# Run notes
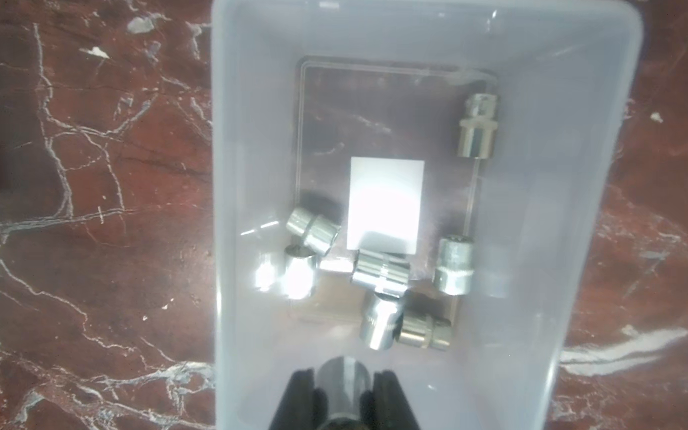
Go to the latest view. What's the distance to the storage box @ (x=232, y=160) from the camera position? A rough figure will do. 102 millimetres
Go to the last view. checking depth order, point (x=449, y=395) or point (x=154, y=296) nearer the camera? point (x=449, y=395)
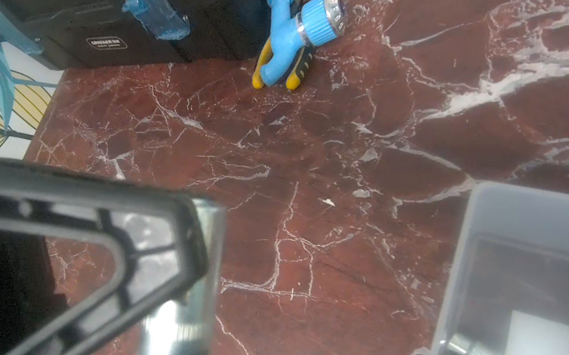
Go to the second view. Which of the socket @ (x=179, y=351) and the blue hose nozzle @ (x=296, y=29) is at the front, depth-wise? the socket
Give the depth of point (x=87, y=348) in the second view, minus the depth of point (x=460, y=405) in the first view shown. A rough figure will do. -88 millimetres
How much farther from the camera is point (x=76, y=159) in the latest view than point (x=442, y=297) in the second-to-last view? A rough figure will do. 265 millimetres
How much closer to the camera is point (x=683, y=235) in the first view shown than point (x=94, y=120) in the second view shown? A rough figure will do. 294 millimetres
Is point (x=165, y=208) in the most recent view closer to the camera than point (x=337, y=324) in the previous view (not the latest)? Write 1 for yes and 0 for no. 1
